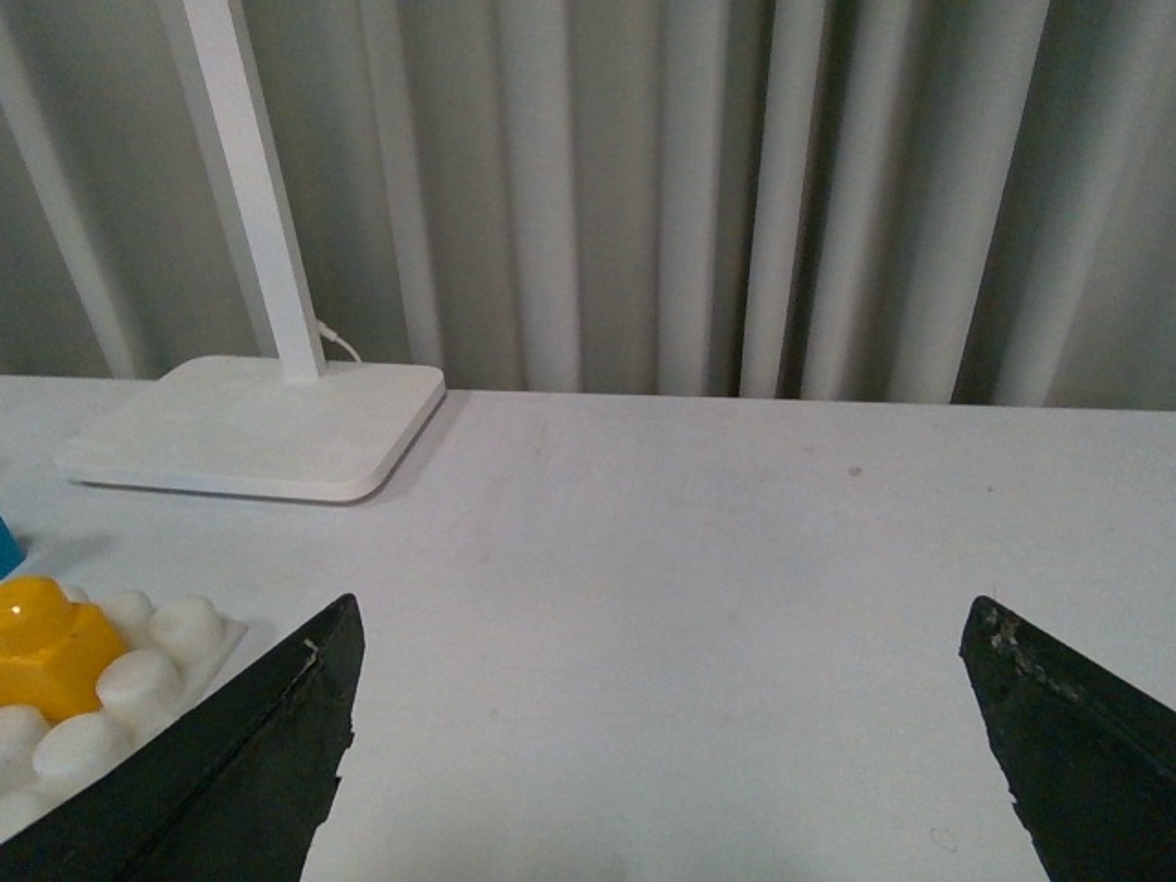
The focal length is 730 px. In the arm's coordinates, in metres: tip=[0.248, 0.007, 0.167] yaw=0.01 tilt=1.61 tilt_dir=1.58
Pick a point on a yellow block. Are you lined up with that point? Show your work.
Yellow block: pixel (43, 644)
Where the gripper would land if it went straight down: below the image
Offset right in the image ≈ -0.206 m
Offset up in the image ≈ 0.117 m
Image right, in the arm's axes = (cos(yaw), sin(yaw)) = (cos(0.01), sin(0.01)) = (1.000, 0.010)
Image up, in the arm's axes = (-sin(yaw), cos(yaw)) = (-0.010, 1.000)
Move = offset right × image right + offset up × image up = -0.206 × (1.000, 0.010) + 0.117 × (-0.010, 1.000) = (-0.207, 0.115) m
Target = tip + move = (0.248, 0.007) + (-0.207, 0.115) = (0.041, 0.122) m
Length of the move = √((-0.207)² + 0.115²) = 0.237 m
Lined up (within 0.02 m)? 0.237 ≥ 0.02, so no
